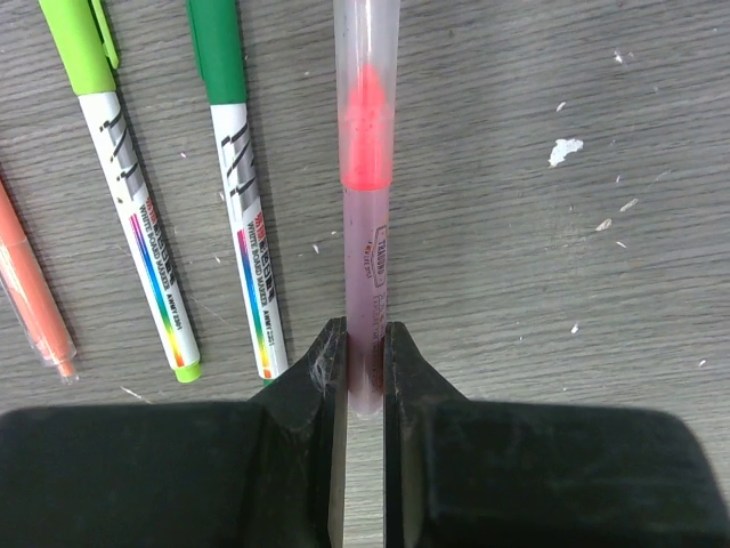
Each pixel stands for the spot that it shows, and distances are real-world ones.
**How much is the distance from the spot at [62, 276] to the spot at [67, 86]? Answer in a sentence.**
The estimated distance from the spot at [67, 86] to the spot at [62, 276] is 0.07 m.

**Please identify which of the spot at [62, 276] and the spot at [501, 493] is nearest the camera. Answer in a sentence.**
Checking the spot at [62, 276] against the spot at [501, 493], the one with less depth is the spot at [501, 493].

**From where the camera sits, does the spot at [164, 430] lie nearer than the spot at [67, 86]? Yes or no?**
Yes

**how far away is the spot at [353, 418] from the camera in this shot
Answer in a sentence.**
The picture puts the spot at [353, 418] at a depth of 0.18 m.

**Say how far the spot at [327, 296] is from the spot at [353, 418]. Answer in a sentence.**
In the real scene, the spot at [327, 296] and the spot at [353, 418] are separated by 0.05 m, point to point.

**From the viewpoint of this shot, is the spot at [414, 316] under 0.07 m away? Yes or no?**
No

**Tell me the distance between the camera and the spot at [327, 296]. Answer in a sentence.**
The spot at [327, 296] lies at roughly 0.16 m from the camera.

